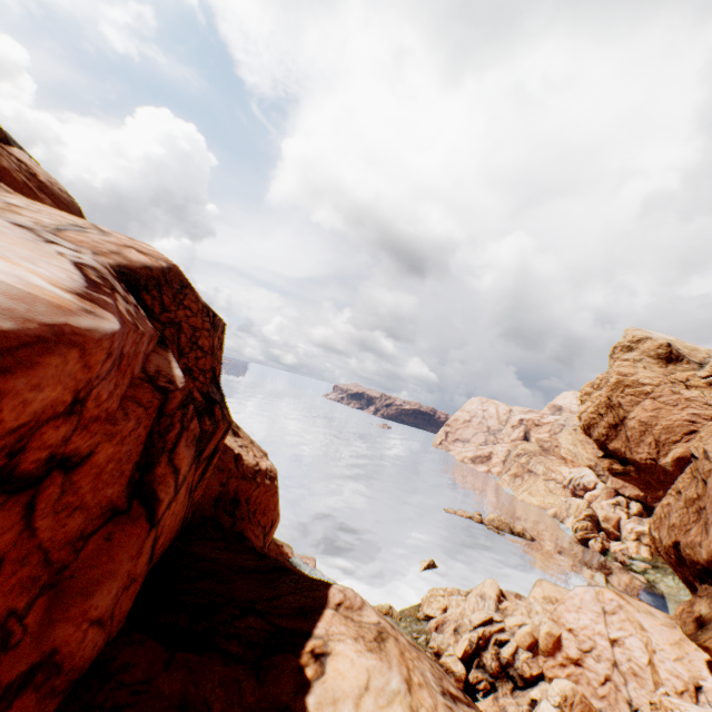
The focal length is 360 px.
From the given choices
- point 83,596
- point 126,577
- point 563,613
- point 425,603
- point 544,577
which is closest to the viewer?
point 83,596

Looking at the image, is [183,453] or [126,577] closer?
[126,577]

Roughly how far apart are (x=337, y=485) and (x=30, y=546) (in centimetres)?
6899

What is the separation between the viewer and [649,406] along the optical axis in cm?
4872

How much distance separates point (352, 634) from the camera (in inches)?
327

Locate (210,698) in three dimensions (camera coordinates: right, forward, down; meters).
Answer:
(-2.51, 6.14, 5.90)

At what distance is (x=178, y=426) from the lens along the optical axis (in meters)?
8.30

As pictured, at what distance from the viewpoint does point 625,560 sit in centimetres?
6881

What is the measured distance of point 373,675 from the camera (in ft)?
24.3

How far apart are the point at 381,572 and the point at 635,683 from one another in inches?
976

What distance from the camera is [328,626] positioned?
8.38 meters

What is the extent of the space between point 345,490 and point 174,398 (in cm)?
6579

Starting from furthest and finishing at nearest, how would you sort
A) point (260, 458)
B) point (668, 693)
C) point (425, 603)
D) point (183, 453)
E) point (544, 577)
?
point (544, 577)
point (425, 603)
point (668, 693)
point (260, 458)
point (183, 453)

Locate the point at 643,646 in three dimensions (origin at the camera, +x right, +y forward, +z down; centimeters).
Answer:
(1953, 2417, 1975)

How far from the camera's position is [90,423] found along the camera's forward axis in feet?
17.0

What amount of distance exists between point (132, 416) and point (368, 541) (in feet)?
165

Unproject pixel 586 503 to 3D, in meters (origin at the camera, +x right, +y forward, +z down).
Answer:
(49.93, 77.00, 31.88)

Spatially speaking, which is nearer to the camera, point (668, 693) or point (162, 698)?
point (162, 698)

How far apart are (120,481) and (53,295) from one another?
381 centimetres

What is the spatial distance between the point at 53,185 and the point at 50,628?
2406cm

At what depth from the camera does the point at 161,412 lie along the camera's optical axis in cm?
757

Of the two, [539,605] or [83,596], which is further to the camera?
[539,605]

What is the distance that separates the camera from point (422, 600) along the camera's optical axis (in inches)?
1437
